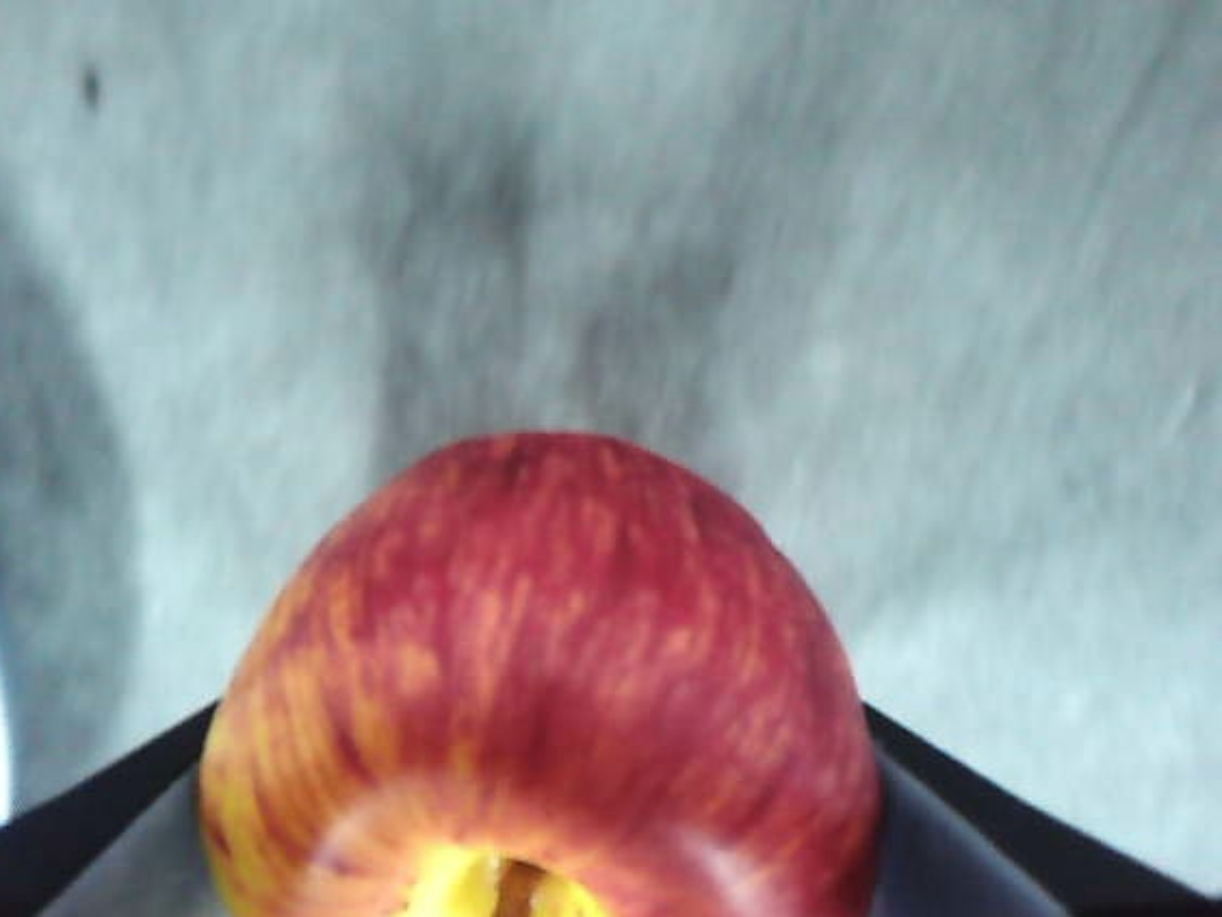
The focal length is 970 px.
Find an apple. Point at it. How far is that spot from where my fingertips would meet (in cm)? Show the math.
Where the fingertips would meet: at (545, 705), depth ≈ 13.4 cm
Apple: at (542, 694), depth ≈ 7.9 cm
Ahead = object depth - fingertip depth = 7.9 - 13.4 = -5.5 cm
Right of the fingertips ≈ 0.0 cm
Down from the fingertips ≈ -1.2 cm
Straight-line distance = sqrt(ahead^2 + right^2 + down^2) = sqrt((-5.5)^2 + 0.0^2 + (-1.2)^2) = 5.6 cm
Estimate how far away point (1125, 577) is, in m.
0.142
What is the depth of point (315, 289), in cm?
13.8
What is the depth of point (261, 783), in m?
0.086
